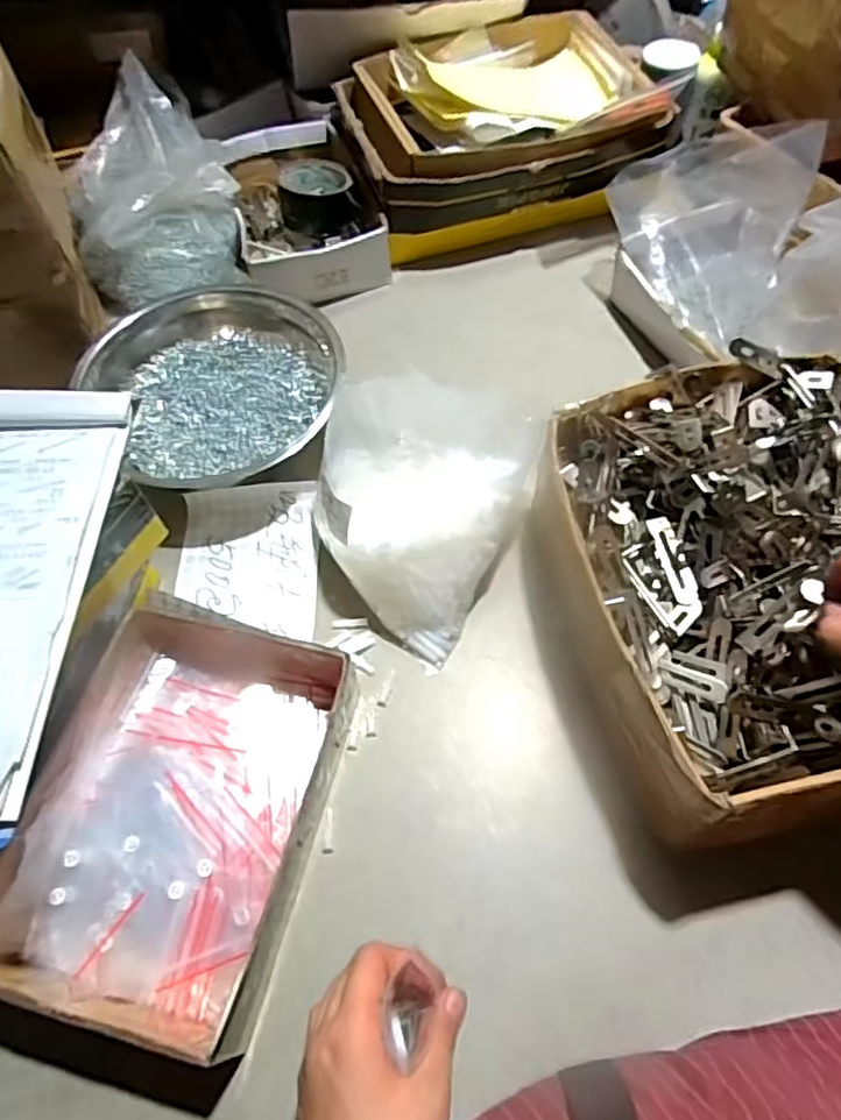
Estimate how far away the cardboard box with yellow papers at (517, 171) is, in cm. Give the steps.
Opposite edges: (364, 170), (678, 88)
Physical size ≈ 38.3 cm
Size in the image = sqrt((678 - 364)^2 + (170 - 88)^2) = 325 px
Focal length ≈ 690 px
Distance = focal length * physical size / size in the image = 690 * 38.3 / 325 = 81.3 cm
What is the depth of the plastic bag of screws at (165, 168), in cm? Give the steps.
Opposite edges: (130, 52), (130, 312)
Physical size ≈ 28.3 cm
Size in the image = 312 - 52 = 260 px
Distance = focal length * physical size / size in the image = 690 * 28.3 / 260 = 75.1 cm
